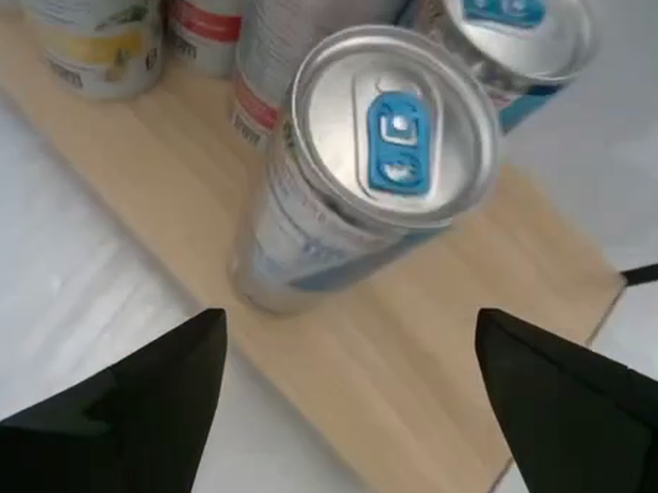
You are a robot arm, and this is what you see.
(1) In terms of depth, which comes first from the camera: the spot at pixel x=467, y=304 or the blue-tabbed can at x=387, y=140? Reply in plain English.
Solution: Comparing the spot at pixel x=467, y=304 and the blue-tabbed can at x=387, y=140, the smaller distance from the camera belongs to the blue-tabbed can at x=387, y=140.
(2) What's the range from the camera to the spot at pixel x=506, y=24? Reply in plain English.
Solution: The distance between the camera and the spot at pixel x=506, y=24 comes out to 5.1 inches.
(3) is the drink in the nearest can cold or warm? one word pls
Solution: Can't tell
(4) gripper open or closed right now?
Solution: Open, jaws apart
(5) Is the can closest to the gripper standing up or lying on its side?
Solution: It's standing upright.
